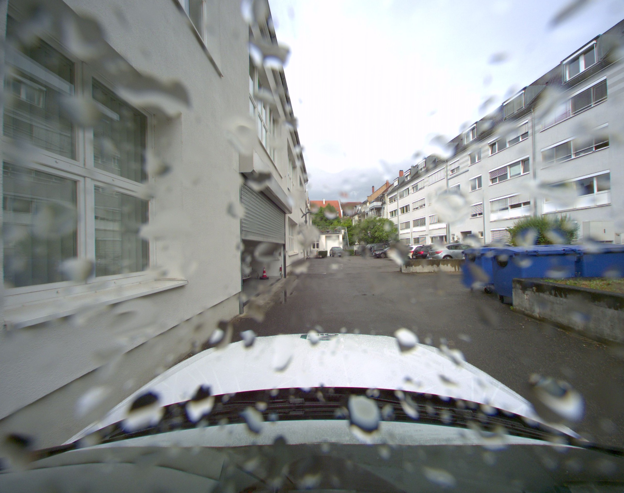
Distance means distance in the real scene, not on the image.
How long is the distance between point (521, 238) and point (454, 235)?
1382 cm

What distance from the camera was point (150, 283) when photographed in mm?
3076

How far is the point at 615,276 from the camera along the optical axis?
4.66 m

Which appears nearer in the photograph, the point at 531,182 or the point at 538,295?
the point at 538,295

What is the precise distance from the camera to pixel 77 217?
2.21m

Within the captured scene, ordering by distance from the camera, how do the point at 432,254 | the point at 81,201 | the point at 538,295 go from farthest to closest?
the point at 432,254, the point at 538,295, the point at 81,201

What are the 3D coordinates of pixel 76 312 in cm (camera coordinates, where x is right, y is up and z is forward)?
(-214, -59, 209)

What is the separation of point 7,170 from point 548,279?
7.12 meters

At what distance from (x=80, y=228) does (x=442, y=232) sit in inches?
1447

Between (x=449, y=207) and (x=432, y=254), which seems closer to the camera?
(x=432, y=254)

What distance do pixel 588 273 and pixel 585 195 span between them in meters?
18.2

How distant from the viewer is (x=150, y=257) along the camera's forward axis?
3265 millimetres

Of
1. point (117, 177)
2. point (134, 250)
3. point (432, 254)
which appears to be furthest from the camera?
point (432, 254)

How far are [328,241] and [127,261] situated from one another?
3893cm

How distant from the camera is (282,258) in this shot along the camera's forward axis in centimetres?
1163

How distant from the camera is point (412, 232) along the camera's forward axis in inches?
1634

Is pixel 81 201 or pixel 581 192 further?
pixel 581 192

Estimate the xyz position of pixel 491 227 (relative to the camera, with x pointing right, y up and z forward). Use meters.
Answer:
(18.44, 1.84, 24.60)

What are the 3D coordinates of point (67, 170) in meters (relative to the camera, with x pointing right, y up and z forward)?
(-2.22, 0.65, 2.08)

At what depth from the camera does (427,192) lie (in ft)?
119

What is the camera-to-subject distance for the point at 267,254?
459 inches

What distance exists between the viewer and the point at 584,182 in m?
19.7

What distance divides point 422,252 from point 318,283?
40.8 ft
